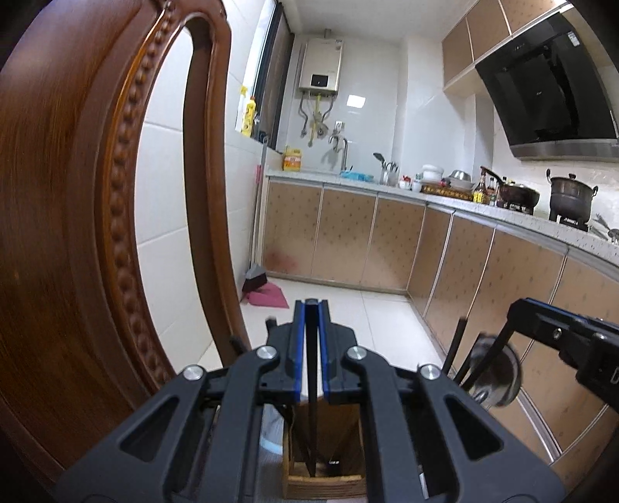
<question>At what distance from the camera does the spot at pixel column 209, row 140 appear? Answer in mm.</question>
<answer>about 184 millimeters</answer>
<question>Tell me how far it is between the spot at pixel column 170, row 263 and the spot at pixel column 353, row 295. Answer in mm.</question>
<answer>about 1343 millimeters</answer>
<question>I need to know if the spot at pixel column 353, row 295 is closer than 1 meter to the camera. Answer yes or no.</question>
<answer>no</answer>
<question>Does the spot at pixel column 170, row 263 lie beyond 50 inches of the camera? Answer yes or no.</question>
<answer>no</answer>
